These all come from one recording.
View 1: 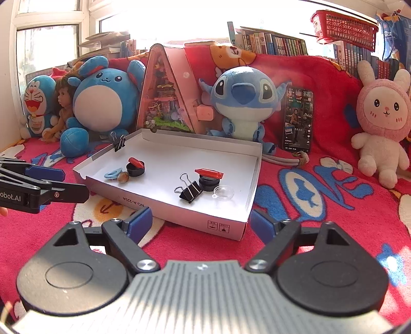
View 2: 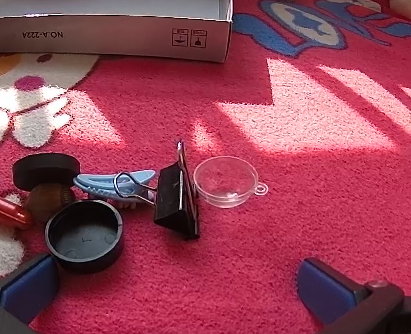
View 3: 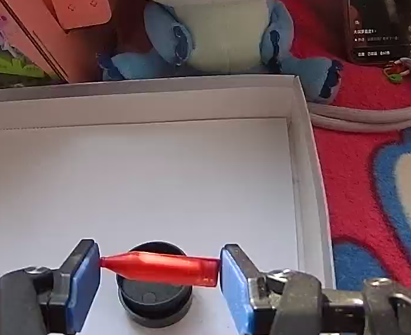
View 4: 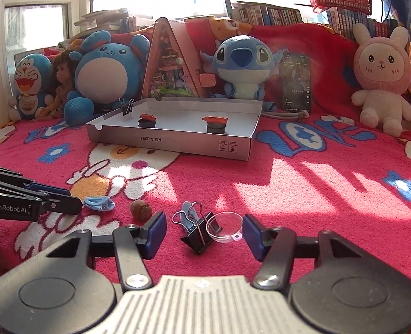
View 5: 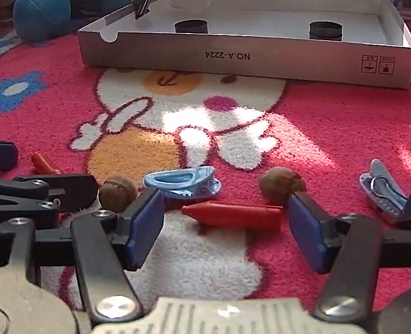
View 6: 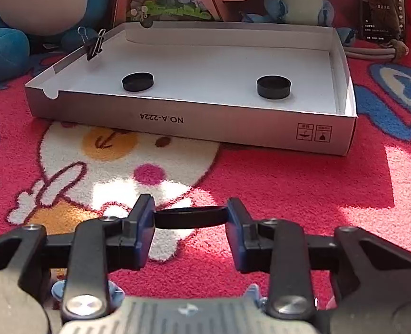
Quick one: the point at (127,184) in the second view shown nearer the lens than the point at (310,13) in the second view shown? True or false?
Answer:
true
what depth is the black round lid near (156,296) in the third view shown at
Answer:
That's 186 mm.
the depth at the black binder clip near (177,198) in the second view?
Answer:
Its depth is about 159 mm.
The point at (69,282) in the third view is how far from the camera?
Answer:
About 100 mm.
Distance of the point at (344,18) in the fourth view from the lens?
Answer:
About 441 mm.
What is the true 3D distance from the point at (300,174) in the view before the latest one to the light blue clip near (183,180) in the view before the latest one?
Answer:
I'd say 65 mm.
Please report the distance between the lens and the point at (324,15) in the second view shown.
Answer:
409 mm, roughly.
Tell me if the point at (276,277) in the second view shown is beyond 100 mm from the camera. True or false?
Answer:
true
